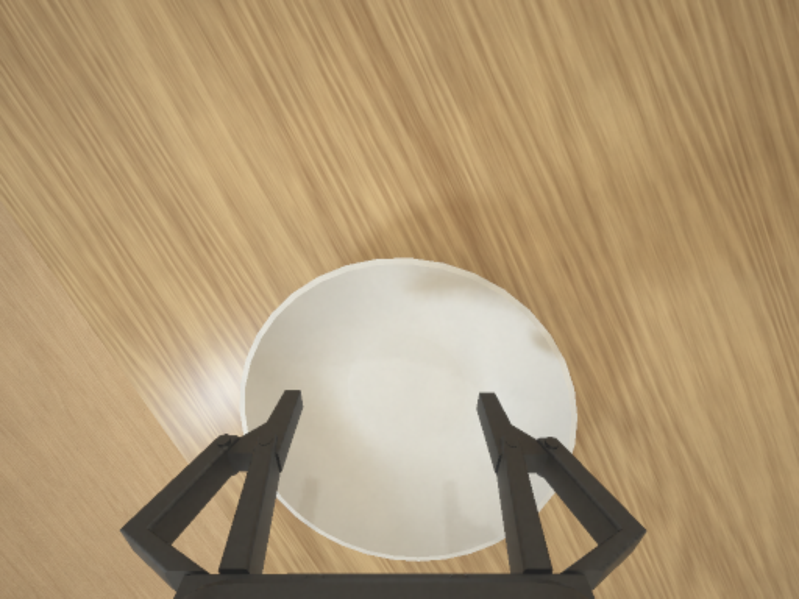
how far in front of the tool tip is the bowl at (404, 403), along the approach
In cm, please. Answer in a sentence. Moving straight along its axis, the tool tip reaches the level of the bowl at (404, 403) after 5.4 centimetres.
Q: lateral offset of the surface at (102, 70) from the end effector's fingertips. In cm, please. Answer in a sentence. Taken left-right from the claw, the surface at (102, 70) is located 17.4 centimetres left.
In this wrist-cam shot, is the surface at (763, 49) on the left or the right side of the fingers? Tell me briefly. The surface at (763, 49) is positioned to the gripper's right.
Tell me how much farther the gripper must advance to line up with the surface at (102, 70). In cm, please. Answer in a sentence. Depth-wise, along the approach, the surface at (102, 70) lies in front of the fingers by 13.1 centimetres.
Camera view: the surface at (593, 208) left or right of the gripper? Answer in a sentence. Compared with the jaws, the surface at (593, 208) is off to the right.
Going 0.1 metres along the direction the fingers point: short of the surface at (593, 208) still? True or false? False.
